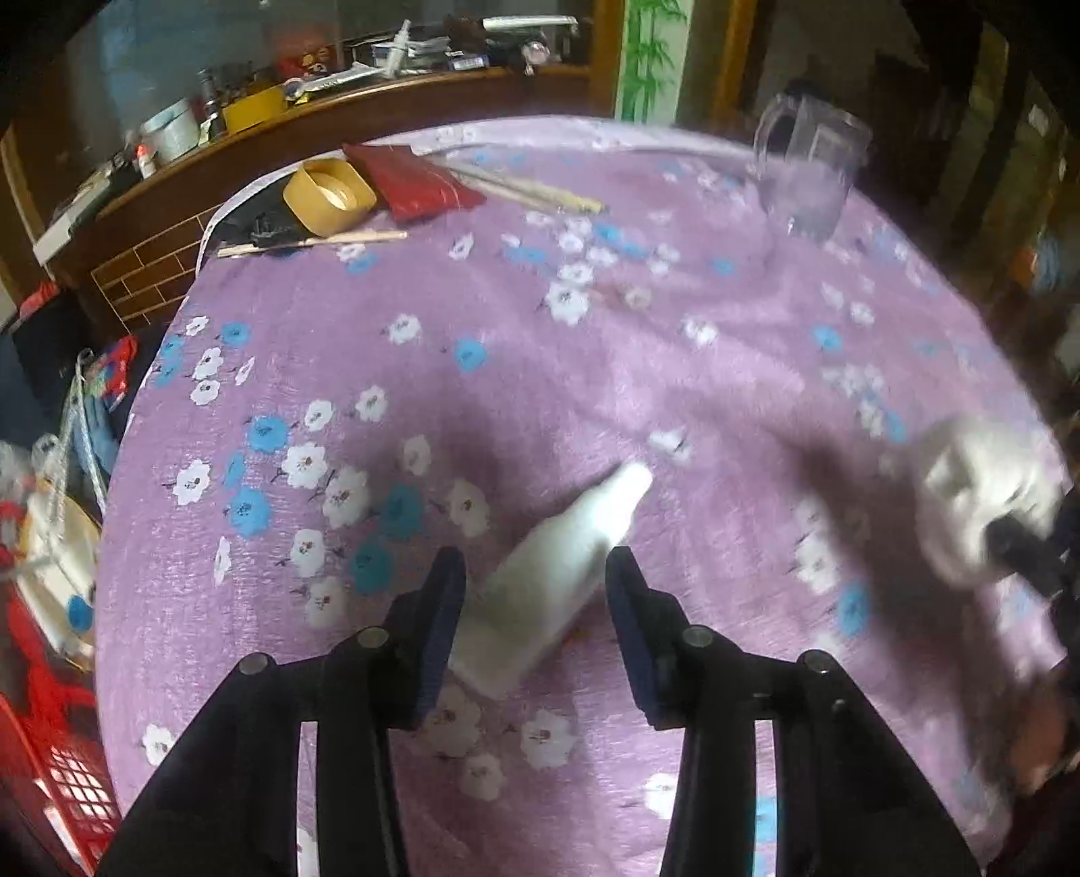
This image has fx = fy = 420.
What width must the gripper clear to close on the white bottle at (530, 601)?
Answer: 3.2 cm
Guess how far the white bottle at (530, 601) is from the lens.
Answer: 13.6 cm
